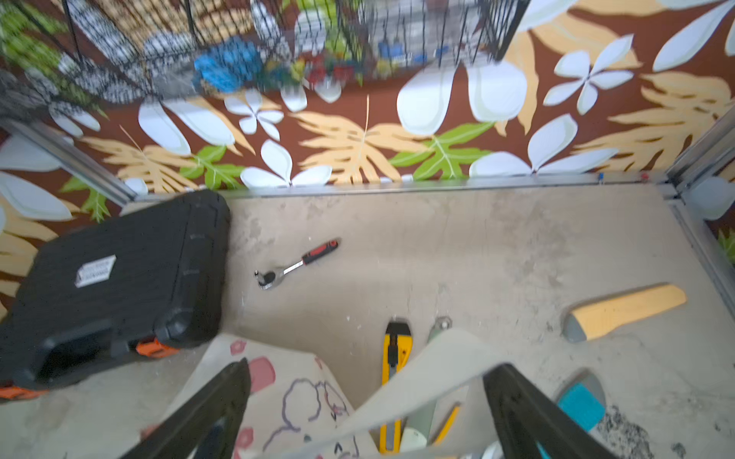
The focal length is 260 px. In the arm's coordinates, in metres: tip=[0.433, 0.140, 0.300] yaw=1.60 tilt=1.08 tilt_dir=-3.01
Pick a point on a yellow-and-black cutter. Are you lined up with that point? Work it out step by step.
Yellow-and-black cutter: pixel (399, 341)
Where the gripper would land if lowered vertically: (409, 407)
Offset right in the image ≈ -0.007 m
Offset up in the image ≈ 0.070 m
Image right, in the arm's axes = (cos(yaw), sin(yaw)) = (cos(1.60), sin(1.60)) = (-0.029, 1.000)
Image up, in the arm's axes = (-sin(yaw), cos(yaw)) = (-1.000, -0.029)
Move = offset right * image right + offset up * image up = -0.007 * (-0.029, 1.000) + 0.070 * (-1.000, -0.029) = (-0.070, -0.009) m
New position = tip + move = (0.433, 0.140) + (-0.070, -0.009) = (0.363, 0.131) m
Distance to move = sqrt((-0.070)^2 + (-0.009)^2) = 0.071 m
Lined up (within 0.02 m)? 0.071 >= 0.02, so no
